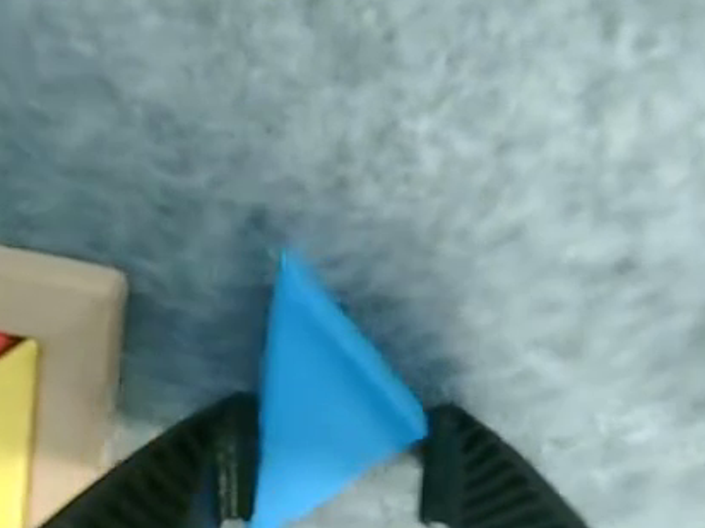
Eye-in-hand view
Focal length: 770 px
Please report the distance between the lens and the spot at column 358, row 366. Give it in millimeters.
About 109mm.

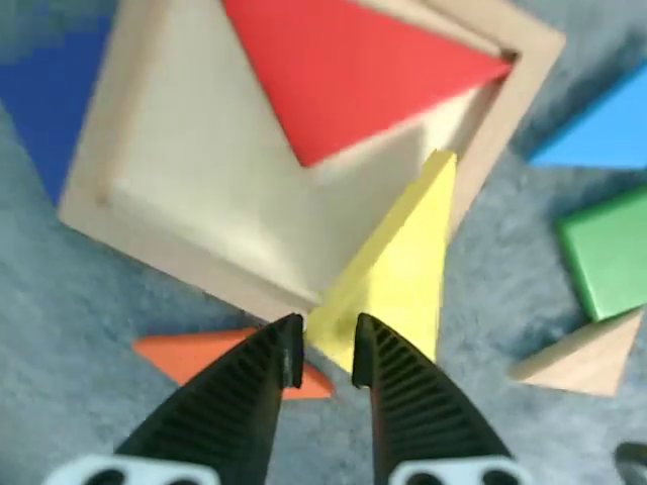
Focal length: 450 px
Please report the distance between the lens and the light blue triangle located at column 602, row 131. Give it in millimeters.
About 134mm.

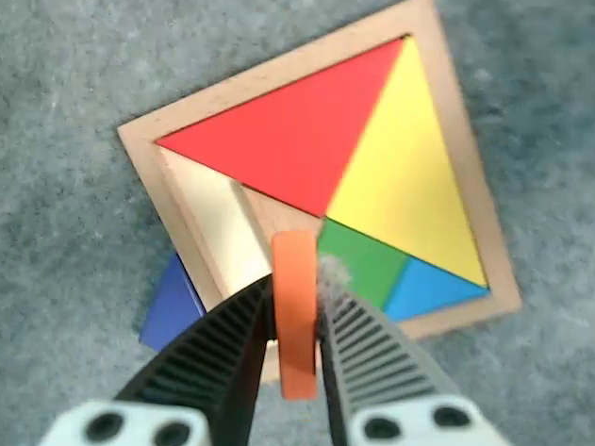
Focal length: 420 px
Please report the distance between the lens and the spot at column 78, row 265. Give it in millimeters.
About 188mm.

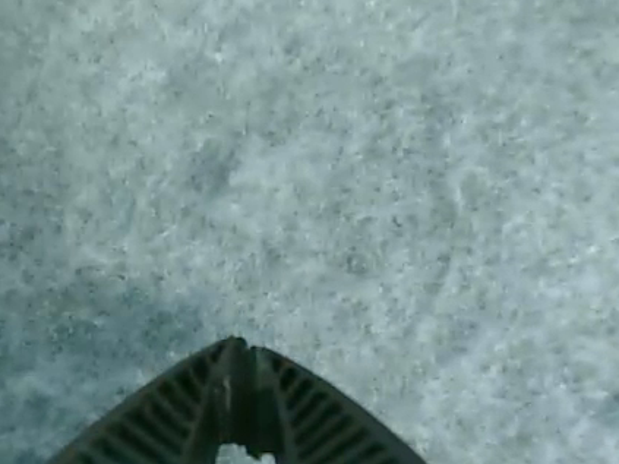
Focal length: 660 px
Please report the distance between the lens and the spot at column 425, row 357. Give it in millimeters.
About 154mm.

